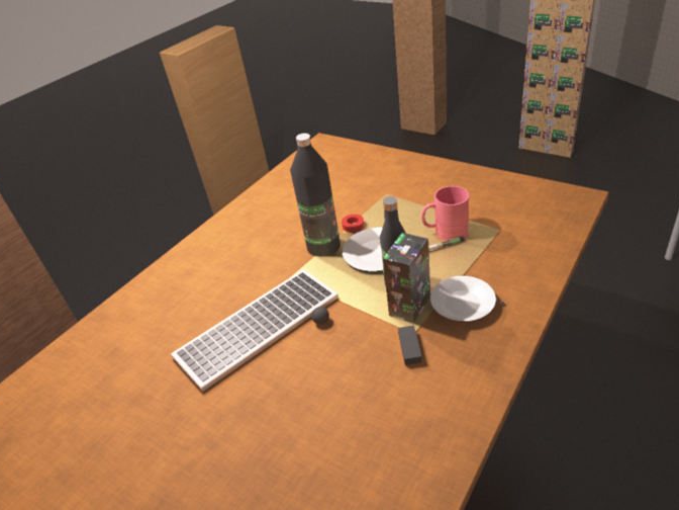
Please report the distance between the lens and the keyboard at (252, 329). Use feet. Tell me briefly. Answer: The depth is 4.0 feet.
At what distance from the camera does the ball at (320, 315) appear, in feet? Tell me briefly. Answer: Close to 4.0 feet.
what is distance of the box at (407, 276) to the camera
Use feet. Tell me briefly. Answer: Close to 3.7 feet.
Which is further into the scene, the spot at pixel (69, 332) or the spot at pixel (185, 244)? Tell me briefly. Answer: Looks like the spot at pixel (185, 244).
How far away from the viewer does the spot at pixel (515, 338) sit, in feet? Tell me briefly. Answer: Around 3.7 feet.
